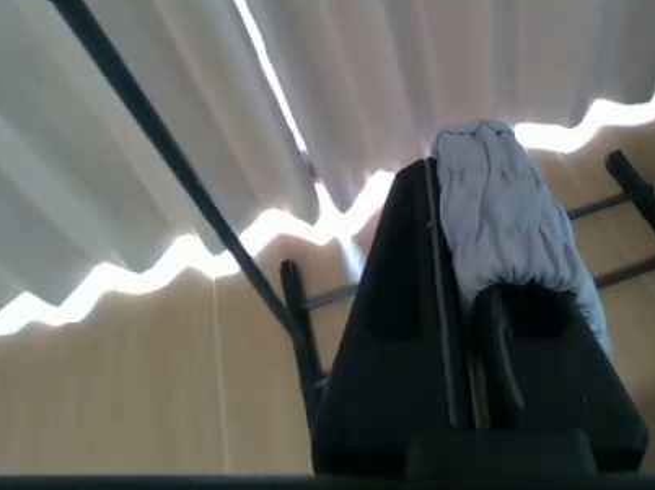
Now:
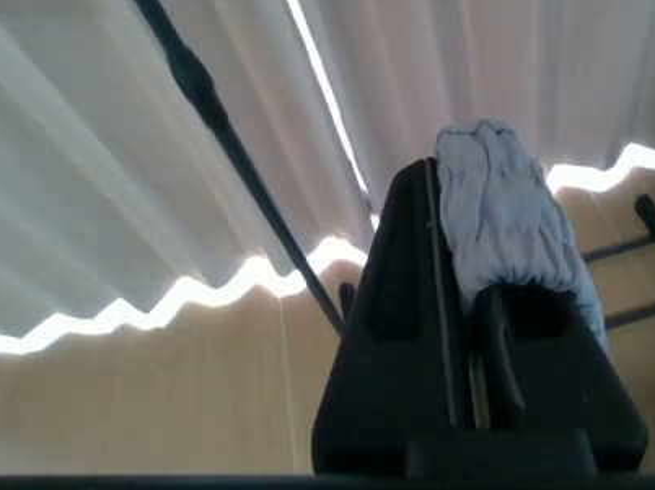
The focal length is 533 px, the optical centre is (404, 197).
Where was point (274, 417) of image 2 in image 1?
[205, 415]
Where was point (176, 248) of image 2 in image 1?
[92, 230]
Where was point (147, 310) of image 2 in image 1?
[59, 303]
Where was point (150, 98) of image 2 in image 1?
[33, 33]
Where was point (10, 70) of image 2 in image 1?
out of view
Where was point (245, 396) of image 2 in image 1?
[171, 393]
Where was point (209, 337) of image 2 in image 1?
[131, 329]
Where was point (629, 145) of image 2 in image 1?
[596, 101]
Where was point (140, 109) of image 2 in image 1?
[22, 48]
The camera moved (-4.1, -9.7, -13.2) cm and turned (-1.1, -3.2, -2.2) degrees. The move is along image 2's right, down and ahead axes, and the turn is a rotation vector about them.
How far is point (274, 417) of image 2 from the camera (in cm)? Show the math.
Same point in image 1: (205, 415)
Lens distortion: small
With the camera's turn undone = (205, 415) rotated by (1.1, 3.2, 2.2) degrees = (232, 392)
Parallax in x = 232 − 274 = -42 px
Pixels from centre = 232 − 404 = -172 px
Depth = (focal length × move right − pixels from centre × move ahead) / parallax = (533 × (-4.1) − (-172) × (-13.2)) / (-42) = (-2185.3 − 2270.4) / (-42) = -4455.7 / (-42) = 106.1 cm
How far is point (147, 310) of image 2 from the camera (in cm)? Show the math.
Same point in image 1: (59, 303)
Lens distortion: small
With the camera's turn undone = (59, 303) rotated by (1.1, 3.2, 2.2) degrees = (97, 277)
Parallax in x = 97 − 147 = -50 px
Pixels from centre = 97 − 404 = -307 px
Depth = (focal length × move right − pixels from centre × move ahead) / parallax = (533 × (-4.1) − (-307) × (-13.2)) / (-50) = (-2185.3 − 4052.4) / (-50) = -6237.7 / (-50) = 124.8 cm
